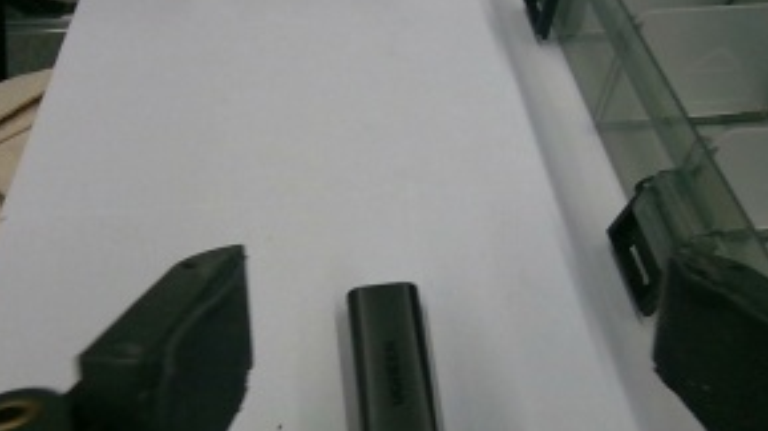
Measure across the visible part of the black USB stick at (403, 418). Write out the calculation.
Physical size ≈ 1.7 cm
Edge pixels: (361, 424), (435, 414)
Size in the image = √((435 - 361)² + (424 - 414)²) = 75 px
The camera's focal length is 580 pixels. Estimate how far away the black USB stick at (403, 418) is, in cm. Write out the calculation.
Depth = focal length · physical size / size in the image = 580 · 1.7 / 75 = 13.1 cm
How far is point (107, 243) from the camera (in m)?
0.164
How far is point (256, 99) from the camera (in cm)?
20.0
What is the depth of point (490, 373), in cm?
14.4
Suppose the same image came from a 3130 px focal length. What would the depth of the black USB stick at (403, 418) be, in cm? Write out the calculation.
Depth = focal length · physical size / size in the image = 3130 · 1.7 / 75 = 70.9 cm
